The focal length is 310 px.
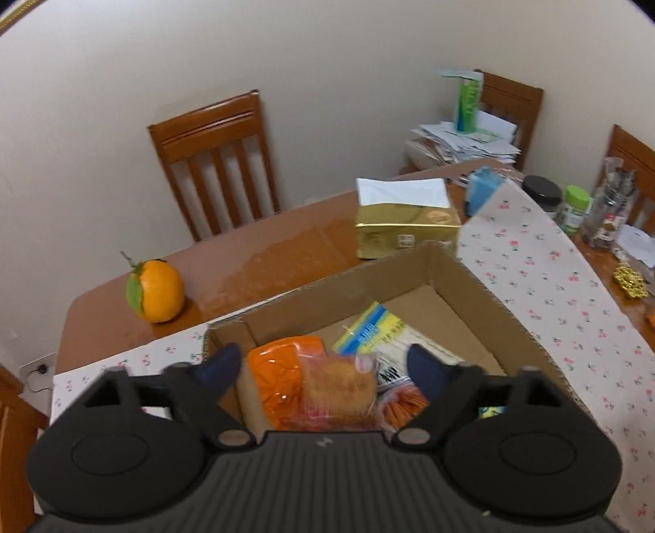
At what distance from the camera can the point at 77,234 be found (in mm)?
905

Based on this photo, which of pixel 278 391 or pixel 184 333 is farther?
pixel 184 333

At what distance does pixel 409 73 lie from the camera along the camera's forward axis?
103.6cm

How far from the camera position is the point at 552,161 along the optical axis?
92.0 centimetres

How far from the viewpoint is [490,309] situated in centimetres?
24.9

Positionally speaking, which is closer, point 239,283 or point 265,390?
point 265,390

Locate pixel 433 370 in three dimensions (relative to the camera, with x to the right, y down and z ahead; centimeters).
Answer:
(4.5, 3.9, 11.5)

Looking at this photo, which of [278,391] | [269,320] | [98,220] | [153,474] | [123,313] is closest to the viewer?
[153,474]

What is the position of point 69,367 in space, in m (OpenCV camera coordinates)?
(-0.378, 0.137, 0.320)

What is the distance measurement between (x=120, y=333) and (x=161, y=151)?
2.382 ft

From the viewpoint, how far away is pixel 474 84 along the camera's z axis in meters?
0.857

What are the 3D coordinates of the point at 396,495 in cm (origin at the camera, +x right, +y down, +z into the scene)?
(1.3, 3.9, 4.3)

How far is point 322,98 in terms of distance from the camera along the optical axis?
1.002 m

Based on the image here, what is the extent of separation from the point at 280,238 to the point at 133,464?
0.436m

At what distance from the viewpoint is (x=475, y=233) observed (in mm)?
422

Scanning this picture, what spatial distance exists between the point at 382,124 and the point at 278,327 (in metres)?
1.138

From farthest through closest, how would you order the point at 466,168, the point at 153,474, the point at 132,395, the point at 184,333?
the point at 466,168 → the point at 184,333 → the point at 132,395 → the point at 153,474

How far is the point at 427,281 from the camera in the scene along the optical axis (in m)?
0.344

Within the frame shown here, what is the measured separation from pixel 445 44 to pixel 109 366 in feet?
5.077

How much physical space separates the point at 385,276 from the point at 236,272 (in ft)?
0.714

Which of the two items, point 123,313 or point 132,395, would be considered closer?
point 132,395

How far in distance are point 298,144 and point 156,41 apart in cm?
66.9

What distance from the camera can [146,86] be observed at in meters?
0.731
